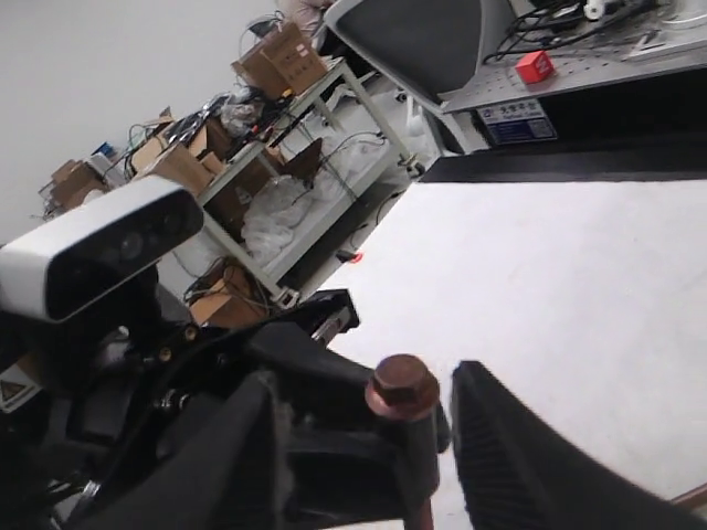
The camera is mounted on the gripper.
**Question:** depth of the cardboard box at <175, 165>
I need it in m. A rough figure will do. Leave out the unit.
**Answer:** 2.6

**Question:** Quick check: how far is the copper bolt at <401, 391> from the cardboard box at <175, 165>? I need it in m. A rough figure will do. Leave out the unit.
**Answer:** 2.6

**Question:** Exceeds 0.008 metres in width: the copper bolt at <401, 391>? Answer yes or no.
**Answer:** yes

